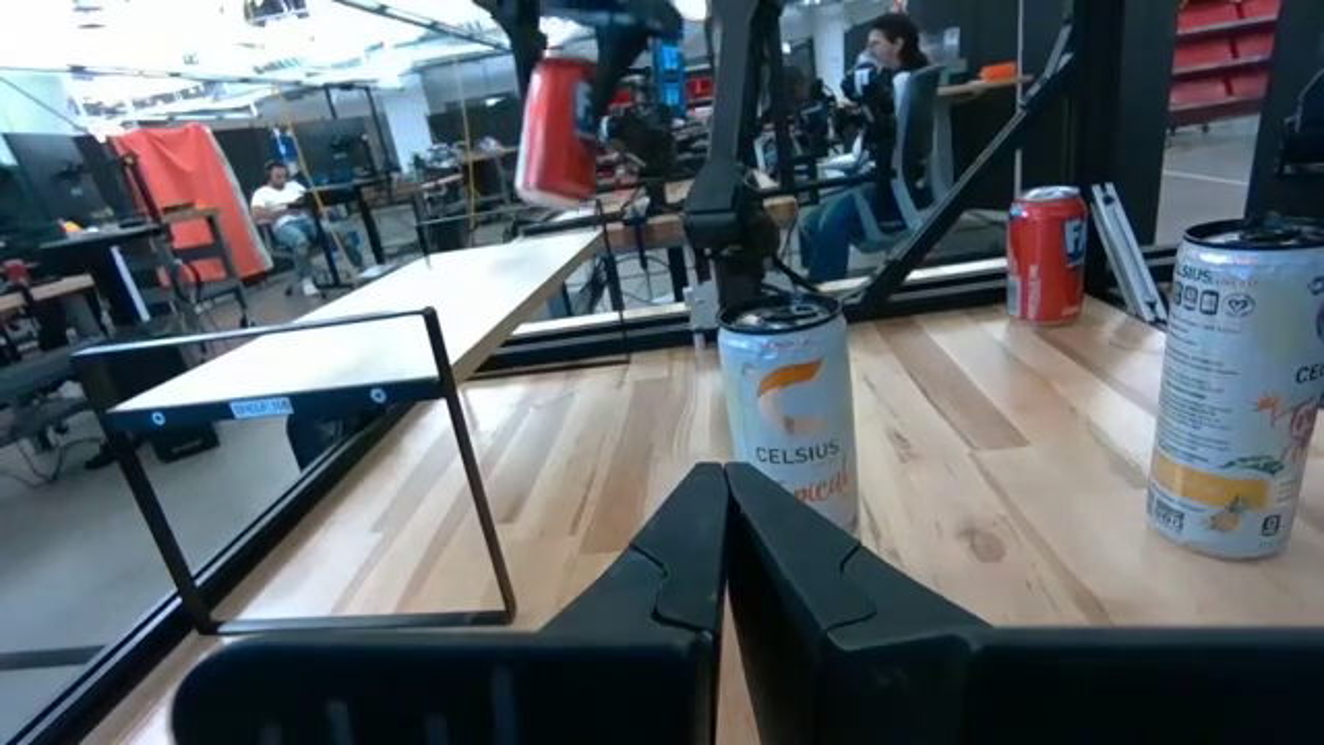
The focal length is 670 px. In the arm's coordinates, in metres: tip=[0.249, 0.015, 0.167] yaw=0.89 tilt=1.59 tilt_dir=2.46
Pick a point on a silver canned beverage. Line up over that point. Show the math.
Silver canned beverage: at (783, 332)
Spot straight below the gripper: below the picture
Offset right in the picture ~ 0.034 m
Offset up in the picture ~ 0.176 m
Picture right, in the arm's axes = (cos(yaw), sin(yaw)) = (cos(0.89), sin(0.89)) = (0.629, 0.777)
Picture up, in the arm's axes = (-sin(yaw), cos(yaw)) = (-0.777, 0.629)
Move = offset right * picture right + offset up * picture up = 0.034 * (0.629, 0.777) + 0.176 * (-0.777, 0.629) = (-0.115, 0.137) m
Target = tip + move = (0.249, 0.015) + (-0.115, 0.137) = (0.134, 0.152) m
Distance to move = sqrt((-0.115)**2 + 0.137**2) = 0.179 m
Lined up before moving (within 0.02 m)? 0.179 >= 0.02, so no
